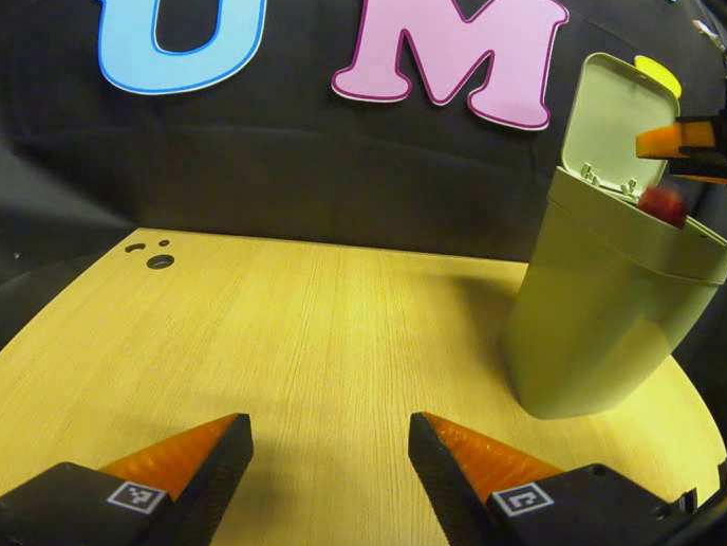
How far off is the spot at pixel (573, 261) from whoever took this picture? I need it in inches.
Roughly 12.3in.
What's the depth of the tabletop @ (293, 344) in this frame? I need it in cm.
Roughly 43.5cm.
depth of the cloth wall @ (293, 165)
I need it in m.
Roughly 0.543m.
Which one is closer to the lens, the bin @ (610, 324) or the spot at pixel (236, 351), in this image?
The bin @ (610, 324).
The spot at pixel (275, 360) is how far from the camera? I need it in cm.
Roughly 40.2cm.
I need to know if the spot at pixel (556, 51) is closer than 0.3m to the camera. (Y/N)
N.
